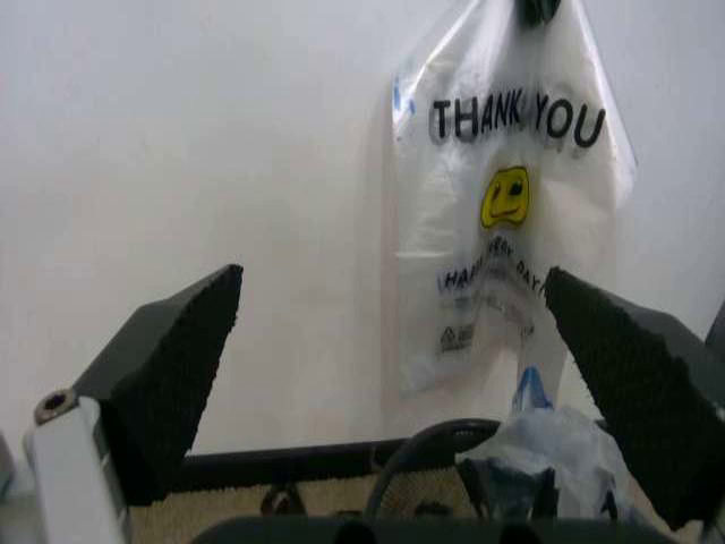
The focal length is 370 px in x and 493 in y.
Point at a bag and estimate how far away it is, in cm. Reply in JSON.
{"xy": [514, 161], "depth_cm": 45.0}
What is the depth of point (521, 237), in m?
0.460
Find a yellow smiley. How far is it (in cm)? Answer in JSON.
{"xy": [504, 203], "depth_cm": 47.3}
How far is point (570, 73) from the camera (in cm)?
37.7
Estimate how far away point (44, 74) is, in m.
0.349
